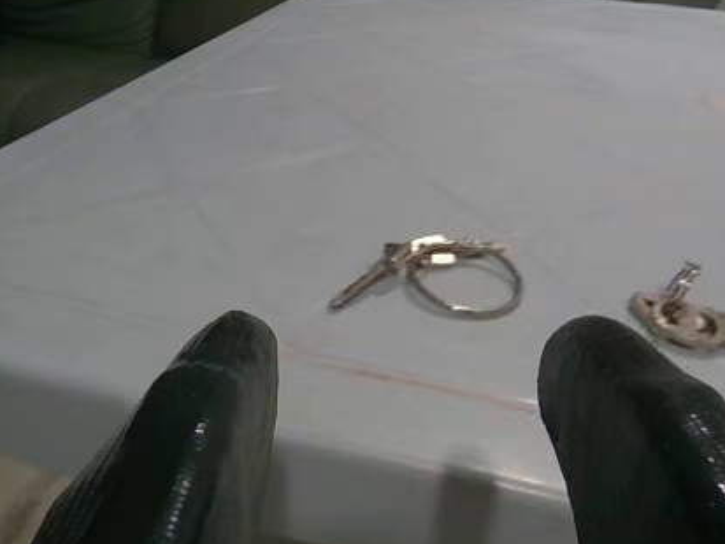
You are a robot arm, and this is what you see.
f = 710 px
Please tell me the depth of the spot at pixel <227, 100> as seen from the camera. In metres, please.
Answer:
Roughly 0.415 m.
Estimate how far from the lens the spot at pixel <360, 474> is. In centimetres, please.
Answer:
Roughly 17.4 cm.
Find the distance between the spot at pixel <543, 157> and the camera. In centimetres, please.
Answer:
Roughly 37.3 cm.
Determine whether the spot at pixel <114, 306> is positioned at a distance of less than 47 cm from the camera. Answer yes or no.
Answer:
Yes.
